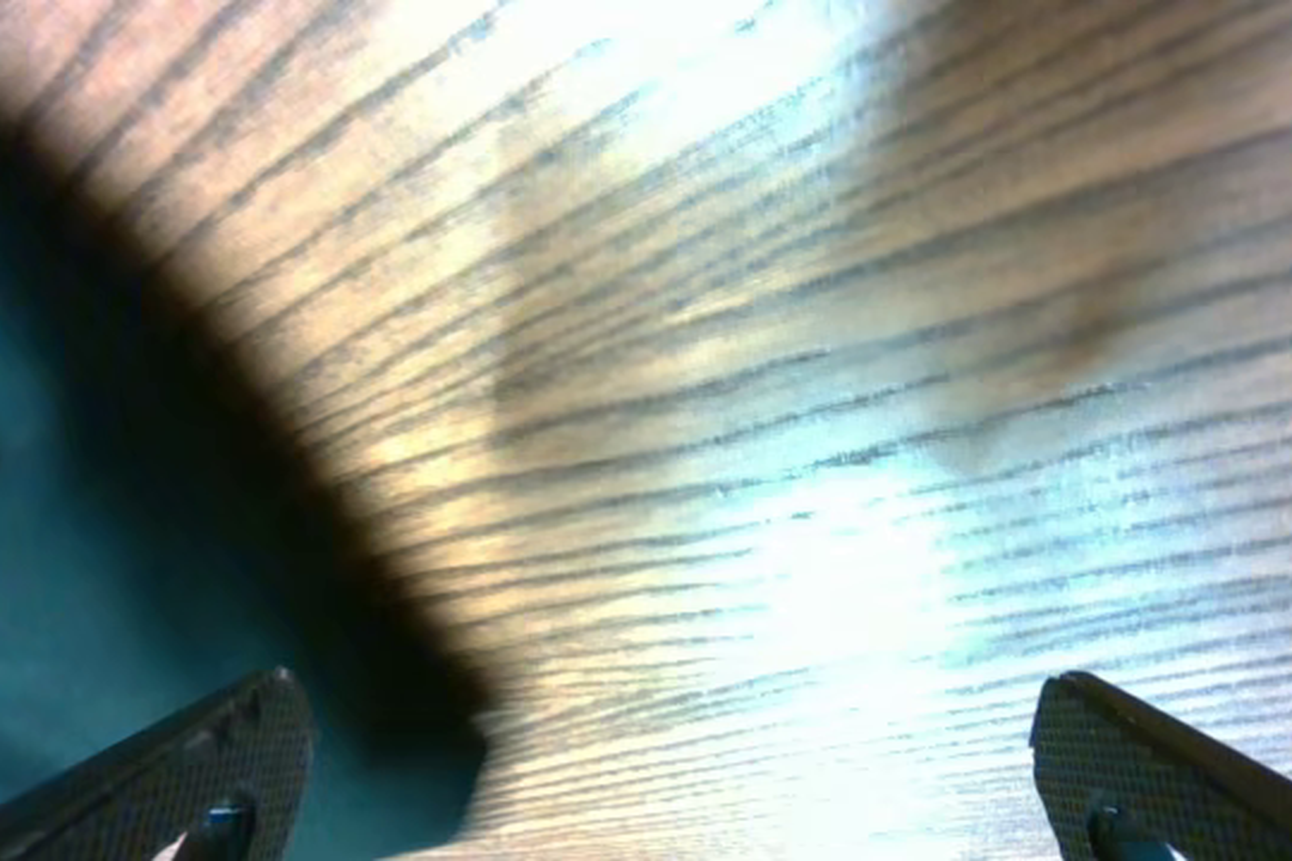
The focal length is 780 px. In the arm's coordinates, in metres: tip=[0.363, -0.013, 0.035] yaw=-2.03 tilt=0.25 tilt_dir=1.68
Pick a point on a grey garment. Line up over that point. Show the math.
Grey garment: at (142, 570)
Spot straight below the gripper: (725, 499)
Gap right in the image: about -0.121 m
Gap up in the image: about -0.032 m
Image right, in the arm's axes = (cos(yaw), sin(yaw)) = (cos(-2.03), sin(-2.03)) = (-0.443, -0.896)
Image up, in the arm's axes = (-sin(yaw), cos(yaw)) = (0.896, -0.443)
Move = gap right * image right + gap up * image up = -0.121 * (-0.443, -0.896) + (-0.032) * (0.896, -0.443) = (0.025, 0.123) m
New position = tip + move = (0.363, -0.013) + (0.025, 0.123) = (0.388, 0.110) m
Length of the move = sqrt(0.025^2 + 0.123^2) = 0.126 m
Lined up already (within 0.02 m)? 0.126 >= 0.02, so no
